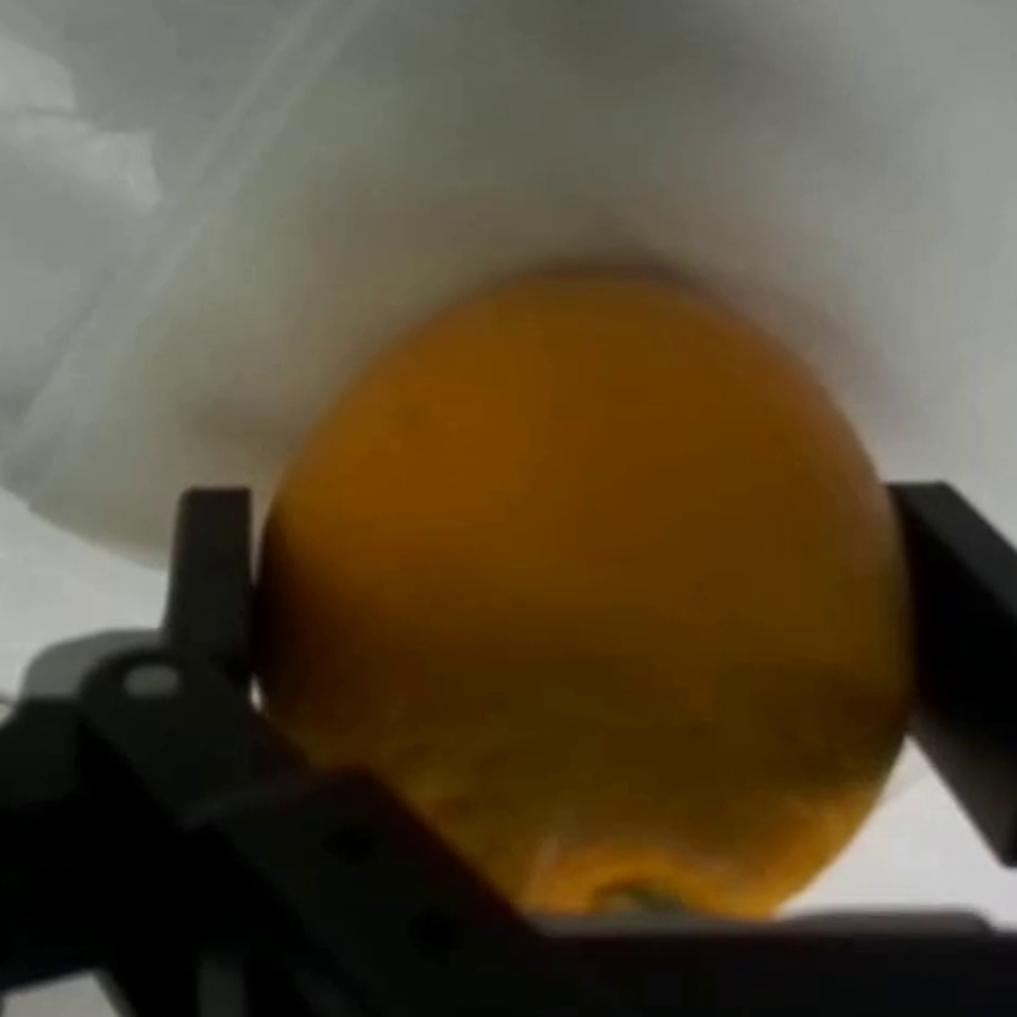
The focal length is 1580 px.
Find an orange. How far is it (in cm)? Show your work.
Position in the image: (579, 555)
Opposite edges: (335, 405), (880, 785)
Apparent size = sqrt((880 - 335)**2 + (785 - 405)**2) = 664 px
Real size ~ 6.0 cm
Distance = focal length * real size / apparent size = 1580 * 6.0 / 664 = 14.3 cm
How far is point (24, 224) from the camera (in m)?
0.166
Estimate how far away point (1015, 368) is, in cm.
17.2
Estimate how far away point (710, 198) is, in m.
0.160
